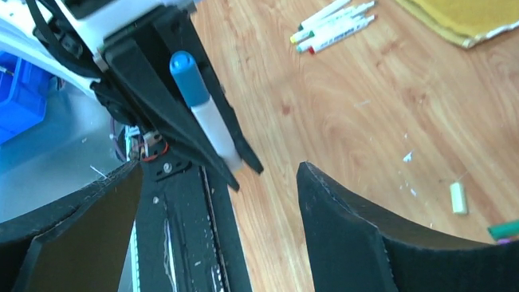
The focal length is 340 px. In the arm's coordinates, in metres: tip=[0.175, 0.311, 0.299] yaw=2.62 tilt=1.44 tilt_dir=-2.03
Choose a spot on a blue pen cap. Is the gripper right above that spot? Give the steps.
Blue pen cap: at (185, 72)
Going straight down, the gripper lands at: (330, 272)
Gap right in the picture ≈ -0.009 m
Gap up in the picture ≈ 0.044 m
Picture right, in the arm's axes = (cos(yaw), sin(yaw)) = (cos(2.62), sin(2.62)) = (-0.867, 0.498)
Picture up, in the arm's axes = (-sin(yaw), cos(yaw)) = (-0.498, -0.867)
Move = gap right × picture right + gap up × picture up = -0.009 × (-0.867, 0.498) + 0.044 × (-0.498, -0.867) = (-0.014, -0.043) m
Target = tip + move = (0.175, 0.311) + (-0.014, -0.043) = (0.161, 0.268) m
Distance to move = √((-0.014)² + (-0.043)²) = 0.045 m
Lined up (within 0.02 m)? 0.045 ≥ 0.02, so no
